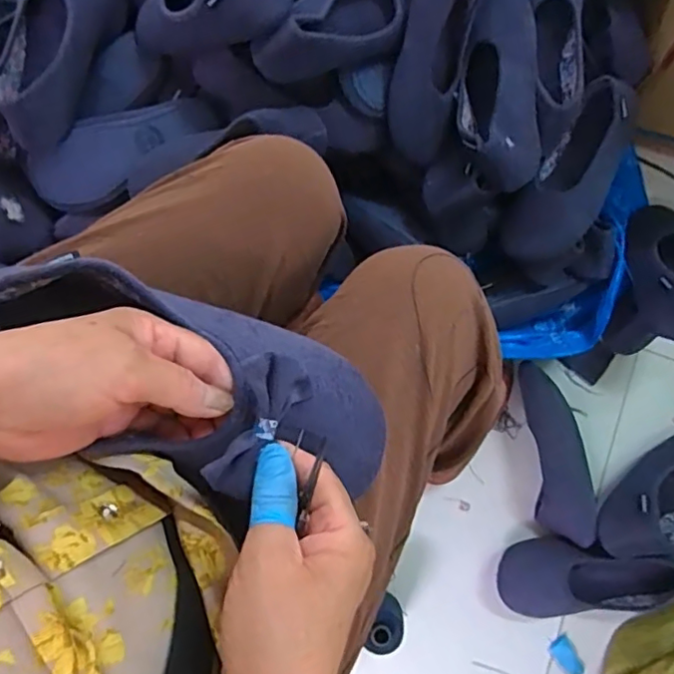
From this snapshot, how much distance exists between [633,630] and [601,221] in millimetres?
553

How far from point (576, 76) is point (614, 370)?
16.66 inches

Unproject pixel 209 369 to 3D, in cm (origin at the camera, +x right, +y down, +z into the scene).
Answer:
(-6.8, 1.7, 30.1)

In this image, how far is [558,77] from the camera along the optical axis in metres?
0.720

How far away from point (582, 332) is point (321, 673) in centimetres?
68.3

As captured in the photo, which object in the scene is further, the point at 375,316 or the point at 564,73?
the point at 564,73

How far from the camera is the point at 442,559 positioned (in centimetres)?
79.5

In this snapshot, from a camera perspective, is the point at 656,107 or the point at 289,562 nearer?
the point at 289,562

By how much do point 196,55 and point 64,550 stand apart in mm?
613

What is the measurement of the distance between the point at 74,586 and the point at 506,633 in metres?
0.687

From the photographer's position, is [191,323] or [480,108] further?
[480,108]

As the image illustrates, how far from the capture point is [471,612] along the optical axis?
77.5 centimetres

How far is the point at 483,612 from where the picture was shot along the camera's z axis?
30.51 inches

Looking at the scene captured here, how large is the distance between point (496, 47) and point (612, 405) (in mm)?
531

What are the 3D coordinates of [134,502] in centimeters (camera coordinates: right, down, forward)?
(-11.0, 9.0, 30.9)

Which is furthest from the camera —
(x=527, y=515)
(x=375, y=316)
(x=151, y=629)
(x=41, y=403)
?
(x=527, y=515)

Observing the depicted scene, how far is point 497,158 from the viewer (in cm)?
64.2

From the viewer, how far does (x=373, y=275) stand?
388 mm

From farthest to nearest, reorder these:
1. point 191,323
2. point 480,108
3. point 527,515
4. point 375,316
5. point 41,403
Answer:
point 527,515
point 480,108
point 375,316
point 191,323
point 41,403

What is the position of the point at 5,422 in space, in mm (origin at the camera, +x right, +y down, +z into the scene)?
(-140, 36, 240)

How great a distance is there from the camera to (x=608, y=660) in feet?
2.490

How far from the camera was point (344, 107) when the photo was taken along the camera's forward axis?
69.5 cm

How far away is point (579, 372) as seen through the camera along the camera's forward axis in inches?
33.41
